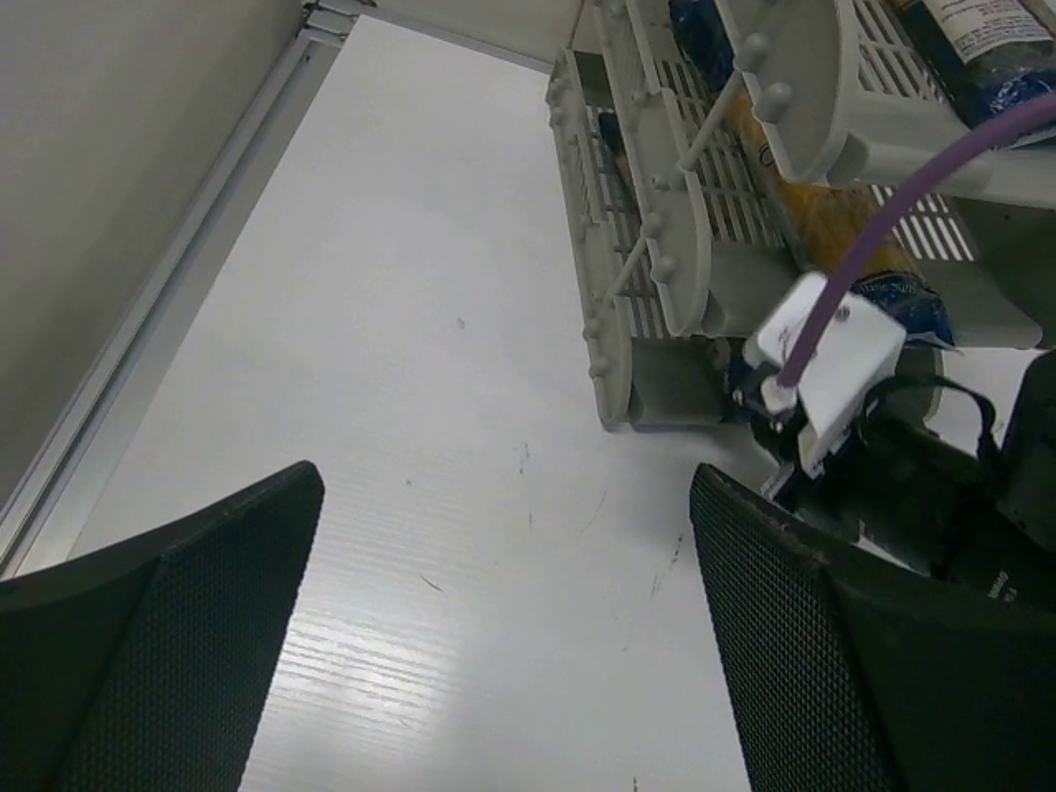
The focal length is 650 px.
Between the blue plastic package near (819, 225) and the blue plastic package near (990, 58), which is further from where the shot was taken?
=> The blue plastic package near (819, 225).
